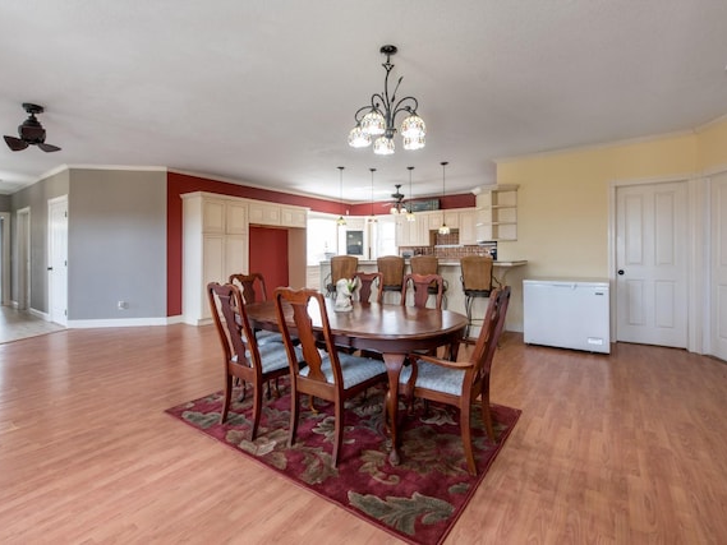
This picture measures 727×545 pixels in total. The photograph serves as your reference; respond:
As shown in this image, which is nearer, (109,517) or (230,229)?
(109,517)

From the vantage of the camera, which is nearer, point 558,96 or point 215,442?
point 215,442

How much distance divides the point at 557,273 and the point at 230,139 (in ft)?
14.4

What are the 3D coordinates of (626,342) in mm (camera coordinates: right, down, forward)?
(3187, 849, 4424)

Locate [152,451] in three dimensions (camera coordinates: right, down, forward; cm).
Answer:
(-119, 101, 215)

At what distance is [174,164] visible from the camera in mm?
5679

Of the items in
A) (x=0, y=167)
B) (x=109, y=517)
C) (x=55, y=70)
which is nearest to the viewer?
(x=109, y=517)

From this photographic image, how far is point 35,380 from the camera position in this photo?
3.36 metres

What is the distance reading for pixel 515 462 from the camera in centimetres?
196

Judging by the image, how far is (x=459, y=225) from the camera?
25.6 ft

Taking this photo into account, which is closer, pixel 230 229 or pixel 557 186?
pixel 557 186

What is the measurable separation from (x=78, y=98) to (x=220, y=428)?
3060mm

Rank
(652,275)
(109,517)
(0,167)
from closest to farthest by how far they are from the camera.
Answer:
(109,517) < (652,275) < (0,167)

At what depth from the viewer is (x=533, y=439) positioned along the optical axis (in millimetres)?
2191

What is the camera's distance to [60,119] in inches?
149

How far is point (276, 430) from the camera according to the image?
93.2 inches

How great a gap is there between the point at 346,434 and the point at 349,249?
23.0 ft

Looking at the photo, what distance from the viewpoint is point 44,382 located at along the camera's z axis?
10.9 feet

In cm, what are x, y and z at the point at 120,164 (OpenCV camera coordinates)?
(-359, -161, 566)

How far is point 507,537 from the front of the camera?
4.74ft

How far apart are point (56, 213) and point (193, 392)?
498cm

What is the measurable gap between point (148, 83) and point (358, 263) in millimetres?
2962

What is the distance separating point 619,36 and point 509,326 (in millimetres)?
3670
